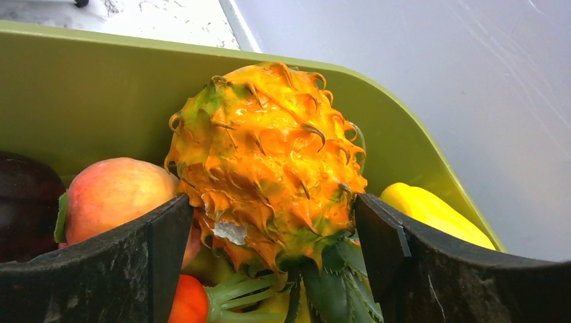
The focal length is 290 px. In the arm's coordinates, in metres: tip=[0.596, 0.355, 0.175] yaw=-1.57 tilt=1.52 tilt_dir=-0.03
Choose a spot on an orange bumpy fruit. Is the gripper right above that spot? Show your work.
Orange bumpy fruit: at (266, 161)
Going straight down, the gripper lands at: (274, 199)
Gap right in the image: about -0.020 m
Gap up in the image: about -0.004 m
Image right, in the arm's axes = (cos(yaw), sin(yaw)) = (cos(-1.57), sin(-1.57)) = (0.001, -1.000)
Image up, in the arm's axes = (-sin(yaw), cos(yaw)) = (1.000, 0.001)
Move = gap right * image right + gap up * image up = -0.020 * (0.001, -1.000) + (-0.004) * (1.000, 0.001) = (-0.004, 0.020) m
Goal = tip + move = (0.596, 0.355) + (-0.004, 0.020) = (0.592, 0.375) m
Distance to move = sqrt((-0.004)^2 + 0.020^2) = 0.02040 m
Lined up (within 0.02 m)? 0.02040 >= 0.02, so no
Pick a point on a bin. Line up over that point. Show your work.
Bin: at (81, 81)
Going straight down, the gripper lands at: (274, 199)
Gap right in the image: about -0.103 m
Gap up in the image: about 0.046 m
Image right, in the arm's axes = (cos(yaw), sin(yaw)) = (cos(-1.57), sin(-1.57)) = (0.001, -1.000)
Image up, in the arm's axes = (-sin(yaw), cos(yaw)) = (1.000, 0.001)
Move = gap right * image right + gap up * image up = -0.103 * (0.001, -1.000) + 0.046 * (1.000, 0.001) = (0.046, 0.103) m
Goal = tip + move = (0.596, 0.355) + (0.046, 0.103) = (0.642, 0.458) m
Distance to move = sqrt(0.046^2 + 0.103^2) = 0.113 m
Lined up before moving (within 0.02 m)? 0.113 >= 0.02, so no
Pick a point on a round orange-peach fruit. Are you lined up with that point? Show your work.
Round orange-peach fruit: at (114, 195)
Going straight down, the gripper lands at: (274, 199)
Gap right in the image: about -0.071 m
Gap up in the image: about -0.002 m
Image right, in the arm's axes = (cos(yaw), sin(yaw)) = (cos(-1.57), sin(-1.57)) = (0.001, -1.000)
Image up, in the arm's axes = (-sin(yaw), cos(yaw)) = (1.000, 0.001)
Move = gap right * image right + gap up * image up = -0.071 * (0.001, -1.000) + (-0.002) * (1.000, 0.001) = (-0.002, 0.071) m
Goal = tip + move = (0.596, 0.355) + (-0.002, 0.071) = (0.594, 0.426) m
Distance to move = sqrt((-0.002)^2 + 0.071^2) = 0.071 m
Lined up (within 0.02 m)? 0.071 >= 0.02, so no
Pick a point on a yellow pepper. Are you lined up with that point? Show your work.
Yellow pepper: at (431, 212)
Going straight down, the gripper lands at: (274, 199)
Gap right in the image: about 0.107 m
Gap up in the image: about 0.012 m (measured in the arm's xy plane; from this camera angle, the point appears below the landing spot)
Image right, in the arm's axes = (cos(yaw), sin(yaw)) = (cos(-1.57), sin(-1.57)) = (0.001, -1.000)
Image up, in the arm's axes = (-sin(yaw), cos(yaw)) = (1.000, 0.001)
Move = gap right * image right + gap up * image up = 0.107 * (0.001, -1.000) + 0.012 * (1.000, 0.001) = (0.012, -0.107) m
Goal = tip + move = (0.596, 0.355) + (0.012, -0.107) = (0.608, 0.248) m
Distance to move = sqrt(0.012^2 + (-0.107)^2) = 0.108 m
Lined up (within 0.02 m)? 0.108 >= 0.02, so no
